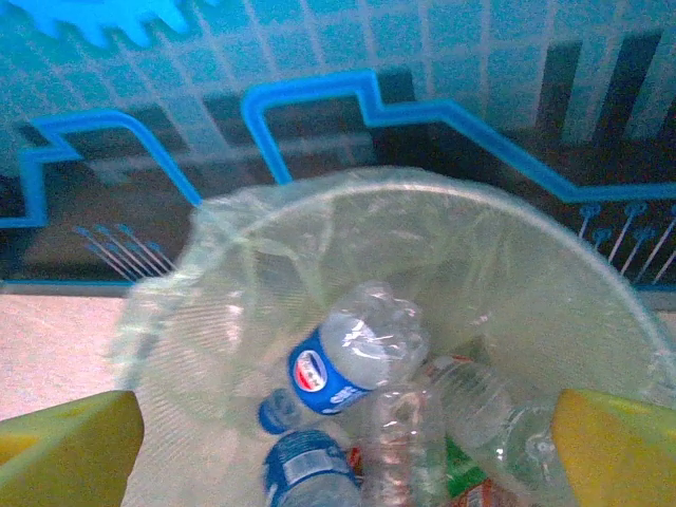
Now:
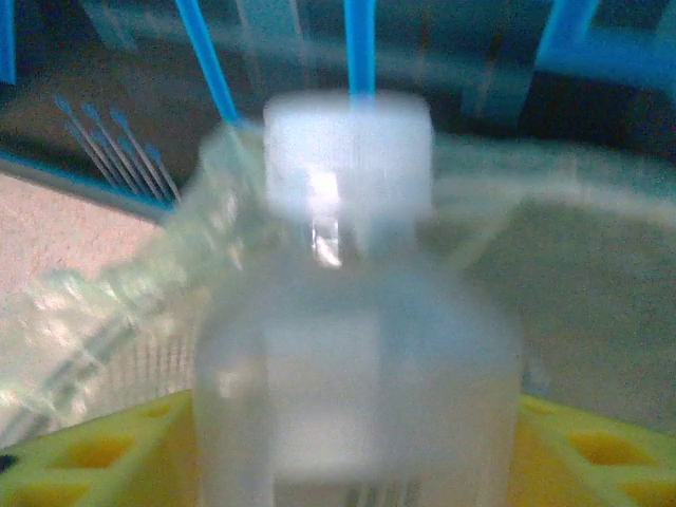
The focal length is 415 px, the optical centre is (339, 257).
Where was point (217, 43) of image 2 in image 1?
[179, 164]
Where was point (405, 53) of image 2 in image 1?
[293, 140]
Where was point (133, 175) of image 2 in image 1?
[141, 265]
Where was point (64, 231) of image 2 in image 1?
[101, 325]
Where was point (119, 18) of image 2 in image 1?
[112, 166]
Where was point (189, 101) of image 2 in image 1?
[170, 204]
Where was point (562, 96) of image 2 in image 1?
[392, 139]
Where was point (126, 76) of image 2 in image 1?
[123, 199]
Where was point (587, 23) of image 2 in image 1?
[381, 102]
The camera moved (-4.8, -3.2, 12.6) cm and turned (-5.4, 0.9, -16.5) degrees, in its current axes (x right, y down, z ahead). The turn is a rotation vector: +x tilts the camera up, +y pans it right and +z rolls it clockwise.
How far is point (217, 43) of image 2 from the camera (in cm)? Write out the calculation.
In image 1: (179, 164)
Lens distortion: small
Corrected for the turn = (179, 164) rotated by (5.4, -0.9, 16.5) degrees = (206, 77)
Parallax in y = 77 − 43 = 34 px
Pixels from centre = 77 − 257 = -180 px
Depth = (focal length × move down − pixels from centre × move ahead) / parallax = (415 × (-3.2) − (-180) × 12.6) / 34 = (-1328 − (-2268)) / 34 = 940 / 34 = 27.6 cm
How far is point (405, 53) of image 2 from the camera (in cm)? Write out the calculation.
In image 1: (293, 140)
Lens distortion: small
Corrected for the turn = (293, 140) rotated by (5.4, -0.9, 16.5) degrees = (327, 87)
Parallax in x = 327 − 405 = -78 px
Pixels from centre = 327 − 339 = -12 px
Depth = (focal length × move right − pixels from centre × move ahead) / parallax = (415 × (-4.8) − (-12) × 12.6) / (-78) = (-1992 − (-151.2)) / (-78) = -1840.8 / (-78) = 23.6 cm
